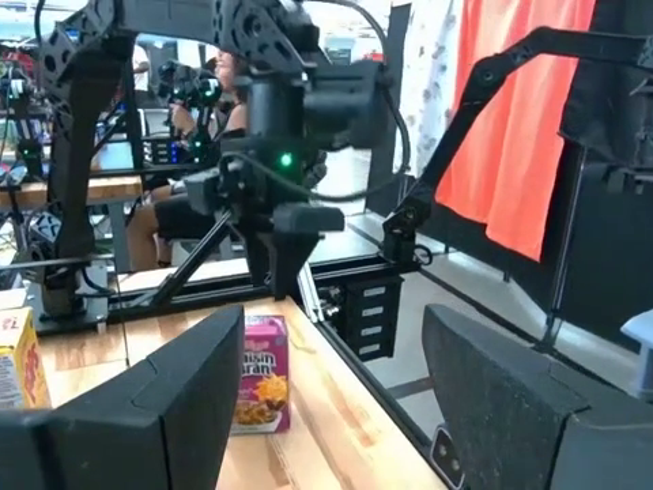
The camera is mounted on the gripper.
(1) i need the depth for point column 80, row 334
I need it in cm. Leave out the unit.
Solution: 65.6
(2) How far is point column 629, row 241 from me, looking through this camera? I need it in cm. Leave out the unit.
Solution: 232.8
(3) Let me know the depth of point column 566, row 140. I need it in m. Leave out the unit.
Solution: 2.549
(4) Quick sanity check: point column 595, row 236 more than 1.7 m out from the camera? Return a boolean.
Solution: True
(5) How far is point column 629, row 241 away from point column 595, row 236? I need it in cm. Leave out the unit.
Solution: 18.6
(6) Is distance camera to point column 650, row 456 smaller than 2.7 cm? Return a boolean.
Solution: False
